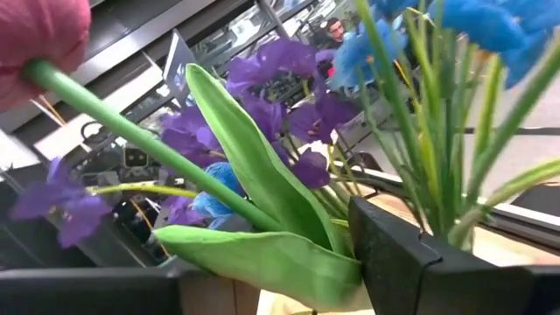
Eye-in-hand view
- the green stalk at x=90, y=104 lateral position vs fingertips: 67 millimeters left
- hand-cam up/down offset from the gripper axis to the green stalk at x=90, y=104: 41 millimeters up
